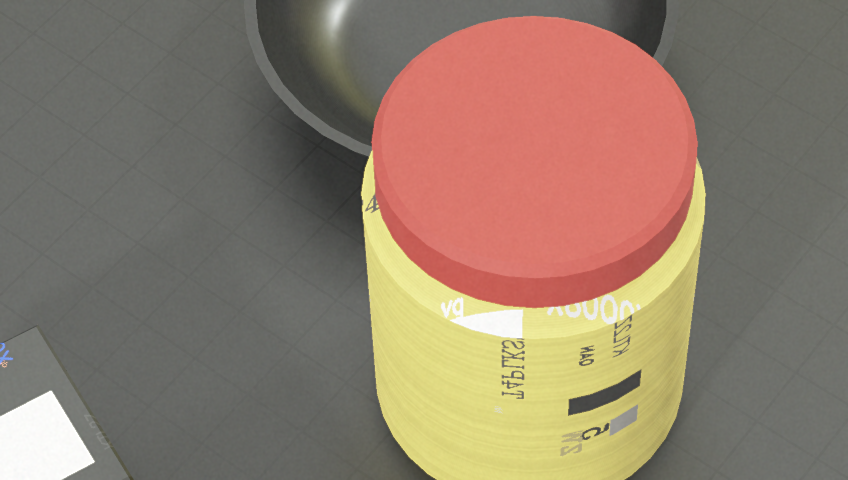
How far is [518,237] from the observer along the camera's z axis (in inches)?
18.94

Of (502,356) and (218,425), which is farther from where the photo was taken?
(218,425)

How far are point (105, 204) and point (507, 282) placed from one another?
16.1 cm

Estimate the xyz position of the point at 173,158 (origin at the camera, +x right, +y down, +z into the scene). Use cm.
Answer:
(-6.4, -2.1, 61.6)

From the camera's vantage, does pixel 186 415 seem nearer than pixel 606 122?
No

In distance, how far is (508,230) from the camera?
0.482 m

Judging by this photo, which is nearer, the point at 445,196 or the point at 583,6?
the point at 445,196

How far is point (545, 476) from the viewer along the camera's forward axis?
1.769 feet

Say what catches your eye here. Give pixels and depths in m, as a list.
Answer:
- jar (532, 252): 0.479 m

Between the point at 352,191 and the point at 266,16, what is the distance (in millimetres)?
50

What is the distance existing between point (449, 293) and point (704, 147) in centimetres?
14.1

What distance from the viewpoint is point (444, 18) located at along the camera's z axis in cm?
63.4

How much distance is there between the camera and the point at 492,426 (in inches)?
20.59

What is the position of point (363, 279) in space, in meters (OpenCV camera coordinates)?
(-0.015, 0.010, 0.594)

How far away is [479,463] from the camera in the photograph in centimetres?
53.8

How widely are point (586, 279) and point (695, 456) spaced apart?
0.098m

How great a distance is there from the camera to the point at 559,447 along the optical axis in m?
0.529

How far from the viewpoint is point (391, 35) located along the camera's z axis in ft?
2.072
